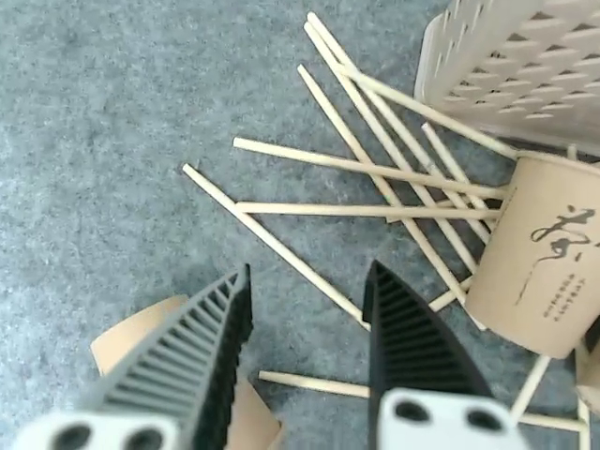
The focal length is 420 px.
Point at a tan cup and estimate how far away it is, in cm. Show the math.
Position in the image: (534, 291)
Endpoints: (518, 344), (584, 164)
Span in the image = sqrt((584 - 518)^2 + (344 - 164)^2) = 192 px
Real span: about 8.1 cm
Depth = focal length * real span / span in the image = 420 * 8.1 / 192 = 17.7 cm
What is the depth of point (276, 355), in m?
0.24
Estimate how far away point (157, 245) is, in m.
0.24
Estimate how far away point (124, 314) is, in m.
0.24
